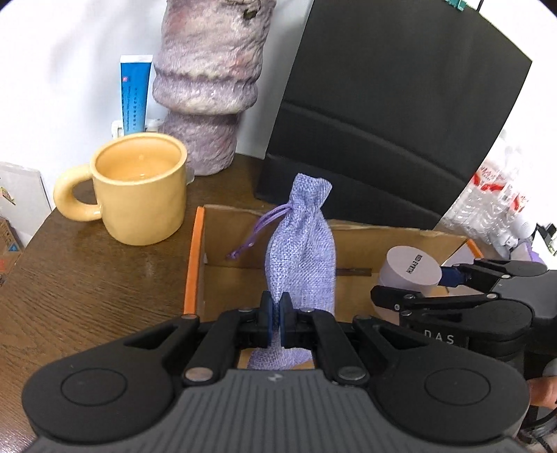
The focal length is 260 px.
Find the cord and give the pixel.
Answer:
(270, 217)

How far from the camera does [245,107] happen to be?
0.28 m

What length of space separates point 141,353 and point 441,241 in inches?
12.48

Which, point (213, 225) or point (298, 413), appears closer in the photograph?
point (298, 413)

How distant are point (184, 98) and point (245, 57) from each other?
7.9cm

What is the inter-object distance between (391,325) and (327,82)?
230 mm

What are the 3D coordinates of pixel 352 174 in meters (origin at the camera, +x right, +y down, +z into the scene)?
(0.089, -0.070, 0.290)

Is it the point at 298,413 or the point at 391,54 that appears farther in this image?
the point at 391,54

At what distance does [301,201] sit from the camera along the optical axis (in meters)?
0.18

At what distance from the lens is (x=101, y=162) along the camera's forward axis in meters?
0.20

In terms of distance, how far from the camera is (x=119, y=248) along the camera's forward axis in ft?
0.73

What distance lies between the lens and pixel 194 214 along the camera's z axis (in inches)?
11.09

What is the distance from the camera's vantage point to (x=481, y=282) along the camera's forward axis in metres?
0.17

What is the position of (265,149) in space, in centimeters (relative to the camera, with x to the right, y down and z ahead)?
(-1.8, -13.5, 39.9)

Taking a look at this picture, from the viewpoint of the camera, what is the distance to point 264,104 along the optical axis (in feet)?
1.14

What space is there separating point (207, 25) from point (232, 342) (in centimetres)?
26.3

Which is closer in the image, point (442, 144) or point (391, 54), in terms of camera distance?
point (391, 54)

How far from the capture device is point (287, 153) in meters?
0.28

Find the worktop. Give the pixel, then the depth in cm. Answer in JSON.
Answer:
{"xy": [87, 279], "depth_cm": 19.0}
